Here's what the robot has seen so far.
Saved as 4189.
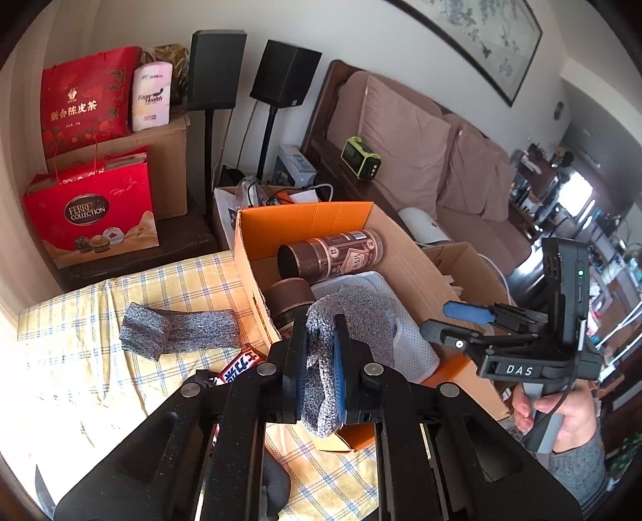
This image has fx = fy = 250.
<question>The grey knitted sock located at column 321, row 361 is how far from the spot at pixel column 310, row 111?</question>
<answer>104.7cm</answer>
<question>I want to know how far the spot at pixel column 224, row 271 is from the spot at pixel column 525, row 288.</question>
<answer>266.3cm</answer>
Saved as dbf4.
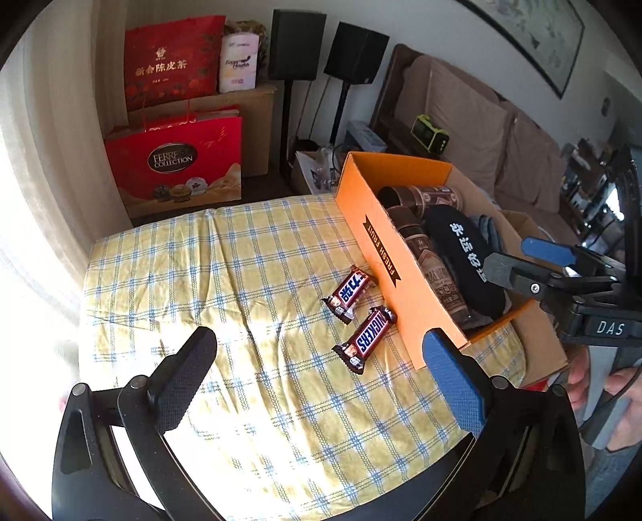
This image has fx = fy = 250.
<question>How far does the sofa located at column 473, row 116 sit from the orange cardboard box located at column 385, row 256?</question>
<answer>96.1cm</answer>
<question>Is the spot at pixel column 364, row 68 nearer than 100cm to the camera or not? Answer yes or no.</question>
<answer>Yes</answer>
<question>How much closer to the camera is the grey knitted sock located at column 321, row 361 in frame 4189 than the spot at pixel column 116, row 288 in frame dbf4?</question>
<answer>11.8cm</answer>
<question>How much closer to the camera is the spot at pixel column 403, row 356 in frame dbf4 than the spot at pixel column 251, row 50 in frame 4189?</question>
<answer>34.6cm</answer>
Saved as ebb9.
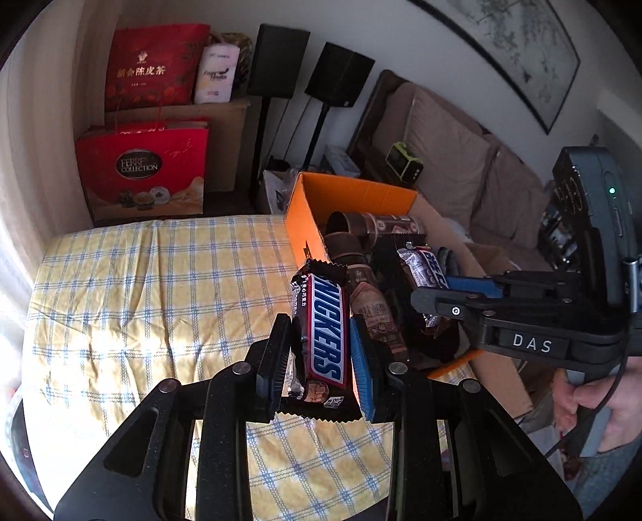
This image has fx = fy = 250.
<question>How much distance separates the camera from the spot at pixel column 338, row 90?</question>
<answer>67.9cm</answer>
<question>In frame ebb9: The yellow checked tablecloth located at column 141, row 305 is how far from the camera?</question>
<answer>22.3cm</answer>
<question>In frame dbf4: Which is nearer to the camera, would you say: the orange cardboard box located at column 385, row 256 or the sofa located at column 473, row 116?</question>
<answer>The orange cardboard box</answer>
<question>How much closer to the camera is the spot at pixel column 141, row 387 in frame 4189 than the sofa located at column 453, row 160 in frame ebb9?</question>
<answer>67.8cm</answer>
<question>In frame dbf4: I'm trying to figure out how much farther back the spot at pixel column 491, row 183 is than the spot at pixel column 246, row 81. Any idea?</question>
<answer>44.7cm</answer>
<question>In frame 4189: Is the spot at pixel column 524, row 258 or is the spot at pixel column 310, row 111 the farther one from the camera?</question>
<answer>The spot at pixel column 524, row 258</answer>
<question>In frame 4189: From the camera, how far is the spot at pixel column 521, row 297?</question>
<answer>177.9cm</answer>
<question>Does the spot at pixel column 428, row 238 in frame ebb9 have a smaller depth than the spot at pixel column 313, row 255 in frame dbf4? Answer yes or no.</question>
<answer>No</answer>
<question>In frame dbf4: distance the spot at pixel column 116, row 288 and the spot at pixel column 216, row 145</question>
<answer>37.2cm</answer>
